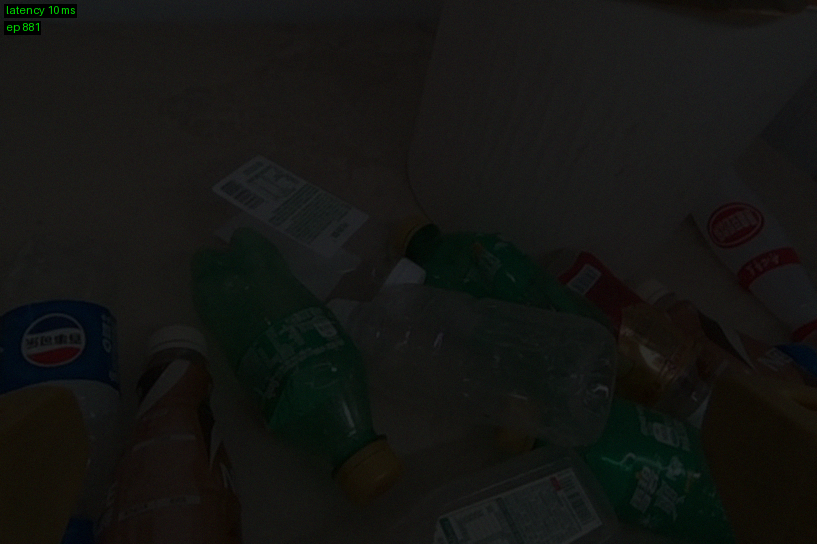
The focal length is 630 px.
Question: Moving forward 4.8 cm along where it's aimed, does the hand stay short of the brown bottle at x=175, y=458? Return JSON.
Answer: {"value": true}

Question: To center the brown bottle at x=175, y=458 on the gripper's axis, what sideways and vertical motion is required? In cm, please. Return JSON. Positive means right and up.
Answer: {"right_cm": -9, "up_cm": -15}

